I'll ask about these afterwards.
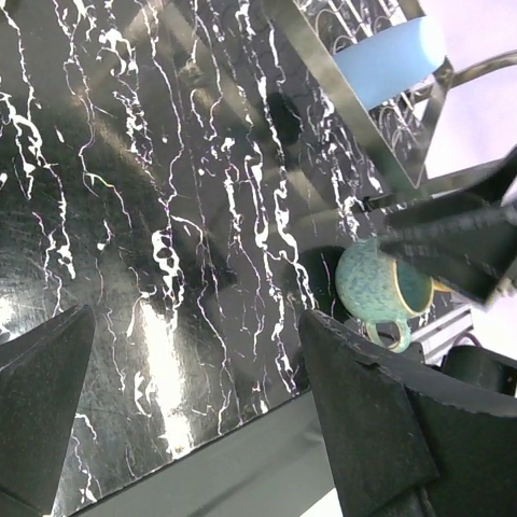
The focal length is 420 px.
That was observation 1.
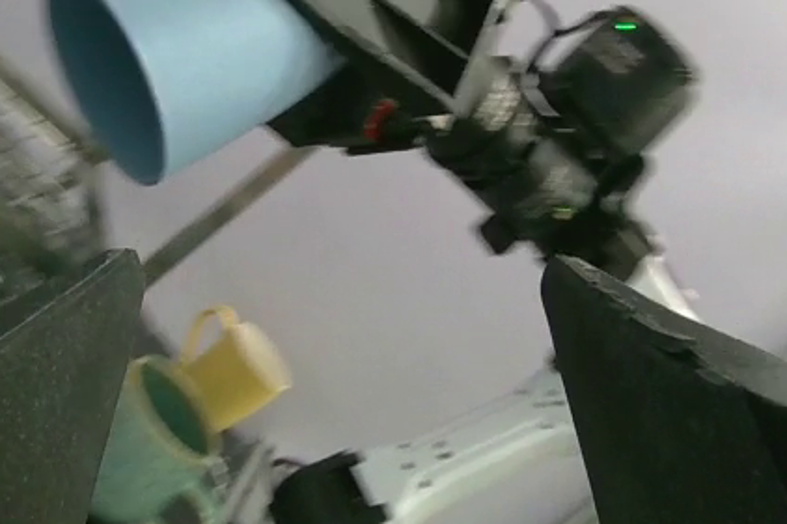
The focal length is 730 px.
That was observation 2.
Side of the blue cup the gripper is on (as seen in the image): right
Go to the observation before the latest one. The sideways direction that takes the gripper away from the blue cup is left.
